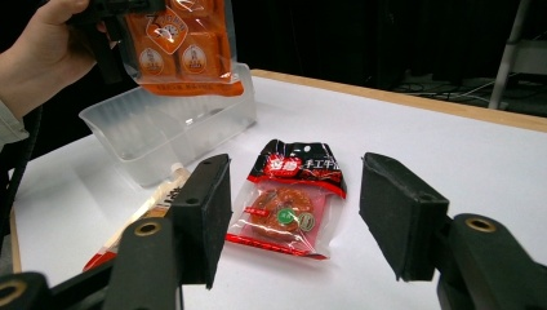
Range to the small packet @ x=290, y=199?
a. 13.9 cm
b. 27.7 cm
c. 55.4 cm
b.
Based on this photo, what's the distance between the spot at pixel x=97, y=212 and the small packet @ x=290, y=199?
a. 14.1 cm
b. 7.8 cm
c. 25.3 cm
c.
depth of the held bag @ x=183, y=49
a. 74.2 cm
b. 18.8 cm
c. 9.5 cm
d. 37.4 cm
d.
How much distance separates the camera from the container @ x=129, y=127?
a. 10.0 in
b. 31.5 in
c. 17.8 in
c.
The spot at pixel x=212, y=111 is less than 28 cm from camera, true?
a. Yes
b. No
b.
